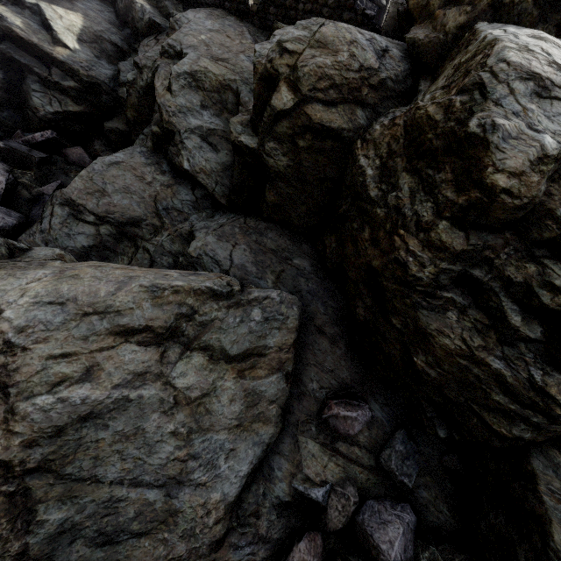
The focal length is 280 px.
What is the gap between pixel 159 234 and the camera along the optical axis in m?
5.68

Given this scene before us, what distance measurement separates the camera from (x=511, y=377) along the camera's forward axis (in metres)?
2.86

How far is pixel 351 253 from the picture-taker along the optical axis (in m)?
3.95

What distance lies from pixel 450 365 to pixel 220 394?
2.56m

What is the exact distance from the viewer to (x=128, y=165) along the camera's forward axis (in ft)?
20.8

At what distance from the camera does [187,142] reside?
610 centimetres

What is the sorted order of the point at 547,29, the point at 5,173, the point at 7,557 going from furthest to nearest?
the point at 5,173 → the point at 547,29 → the point at 7,557

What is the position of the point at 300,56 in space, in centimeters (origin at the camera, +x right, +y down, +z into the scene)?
(29, -331, 414)

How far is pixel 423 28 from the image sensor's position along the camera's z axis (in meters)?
4.21

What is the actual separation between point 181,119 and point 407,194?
5.42 m

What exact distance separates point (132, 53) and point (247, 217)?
26.6 feet

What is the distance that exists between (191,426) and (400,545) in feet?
8.78

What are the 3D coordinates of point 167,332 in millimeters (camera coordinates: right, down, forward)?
(-1194, 553, 2975)

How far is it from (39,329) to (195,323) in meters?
1.34

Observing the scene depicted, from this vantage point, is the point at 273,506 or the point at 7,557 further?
the point at 273,506

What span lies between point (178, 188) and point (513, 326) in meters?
6.16

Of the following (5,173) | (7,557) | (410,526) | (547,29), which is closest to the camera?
(7,557)

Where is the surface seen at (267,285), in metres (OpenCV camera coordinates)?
(-0.21, 0.08, 4.59)

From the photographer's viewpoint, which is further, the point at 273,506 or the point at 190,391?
the point at 273,506

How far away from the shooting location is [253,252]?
489cm

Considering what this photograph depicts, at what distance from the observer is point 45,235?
18.8 ft

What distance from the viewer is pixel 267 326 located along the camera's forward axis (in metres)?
3.60

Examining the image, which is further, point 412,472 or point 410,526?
point 412,472
